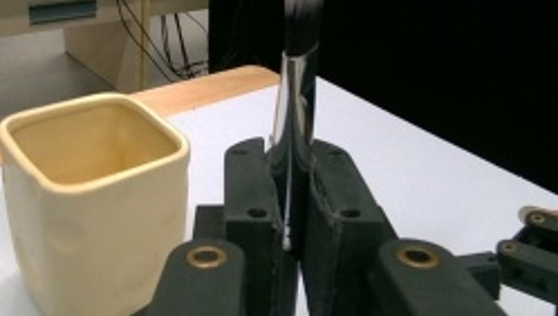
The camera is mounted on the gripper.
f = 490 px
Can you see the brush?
Yes.

